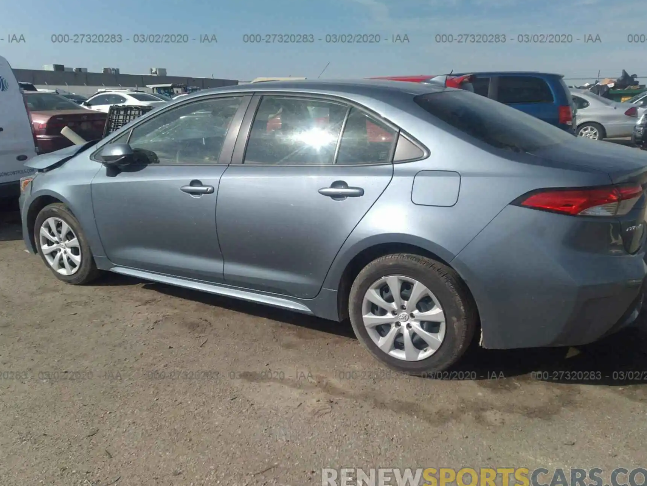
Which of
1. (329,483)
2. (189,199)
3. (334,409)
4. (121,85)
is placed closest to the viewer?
(329,483)

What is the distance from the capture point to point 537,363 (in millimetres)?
3280

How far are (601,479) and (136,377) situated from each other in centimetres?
241

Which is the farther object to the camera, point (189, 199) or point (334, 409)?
point (189, 199)

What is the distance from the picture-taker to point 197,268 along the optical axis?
3821 millimetres

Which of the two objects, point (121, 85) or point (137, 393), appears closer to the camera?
point (137, 393)

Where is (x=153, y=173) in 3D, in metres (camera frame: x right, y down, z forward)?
(-1.18, -0.48, 3.92)

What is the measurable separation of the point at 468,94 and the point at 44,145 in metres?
6.51

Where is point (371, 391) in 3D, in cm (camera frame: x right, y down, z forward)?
(26, 80, 304)

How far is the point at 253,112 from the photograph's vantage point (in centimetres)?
363

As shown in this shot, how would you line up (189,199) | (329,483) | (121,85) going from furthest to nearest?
(121,85), (189,199), (329,483)

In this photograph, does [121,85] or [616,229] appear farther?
[121,85]

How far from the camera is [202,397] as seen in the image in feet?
9.92

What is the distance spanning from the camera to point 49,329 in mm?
3895

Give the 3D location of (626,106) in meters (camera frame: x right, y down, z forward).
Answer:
(7.31, -3.30, 13.42)

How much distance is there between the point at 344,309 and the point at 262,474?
1174 millimetres

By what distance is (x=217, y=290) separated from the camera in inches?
150

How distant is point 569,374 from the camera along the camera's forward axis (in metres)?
3.13

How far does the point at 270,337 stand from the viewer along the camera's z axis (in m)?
3.69

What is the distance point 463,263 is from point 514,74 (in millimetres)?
7240

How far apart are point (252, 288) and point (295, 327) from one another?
0.43 m

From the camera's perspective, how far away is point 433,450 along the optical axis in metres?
2.55

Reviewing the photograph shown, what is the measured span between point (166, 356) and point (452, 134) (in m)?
2.15
